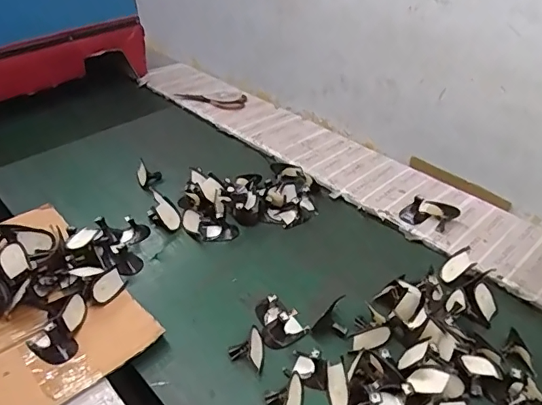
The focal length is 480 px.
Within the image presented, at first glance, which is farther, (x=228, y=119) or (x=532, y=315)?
(x=228, y=119)

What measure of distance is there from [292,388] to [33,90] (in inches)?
45.23

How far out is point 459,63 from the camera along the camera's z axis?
171.8cm

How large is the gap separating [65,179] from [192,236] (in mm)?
477

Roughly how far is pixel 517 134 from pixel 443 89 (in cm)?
31.3

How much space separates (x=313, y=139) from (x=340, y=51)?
3.033 ft

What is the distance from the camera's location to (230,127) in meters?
1.269

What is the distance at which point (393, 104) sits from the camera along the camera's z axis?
197.1cm

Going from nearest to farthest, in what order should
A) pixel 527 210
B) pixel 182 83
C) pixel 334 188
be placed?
pixel 334 188 → pixel 182 83 → pixel 527 210

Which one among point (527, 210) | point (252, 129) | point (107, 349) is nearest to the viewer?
point (107, 349)

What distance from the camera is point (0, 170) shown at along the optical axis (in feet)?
3.843

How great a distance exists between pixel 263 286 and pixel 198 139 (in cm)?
57.4

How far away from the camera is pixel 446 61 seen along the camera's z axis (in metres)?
1.746

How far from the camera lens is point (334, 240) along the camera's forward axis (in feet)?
3.094

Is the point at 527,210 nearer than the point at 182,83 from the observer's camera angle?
No

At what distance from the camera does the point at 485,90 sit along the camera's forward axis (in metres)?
1.681

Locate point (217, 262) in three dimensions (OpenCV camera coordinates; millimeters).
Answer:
(-100, 112, 897)

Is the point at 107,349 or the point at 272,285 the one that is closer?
the point at 107,349

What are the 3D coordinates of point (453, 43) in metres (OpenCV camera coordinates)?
(0.647, -0.563, 1.695)

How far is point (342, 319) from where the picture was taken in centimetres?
80.1

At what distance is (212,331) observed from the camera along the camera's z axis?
77.5 cm

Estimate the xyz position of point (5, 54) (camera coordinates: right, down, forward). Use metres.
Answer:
(-0.693, -0.387, 1.252)

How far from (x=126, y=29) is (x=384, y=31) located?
962 mm
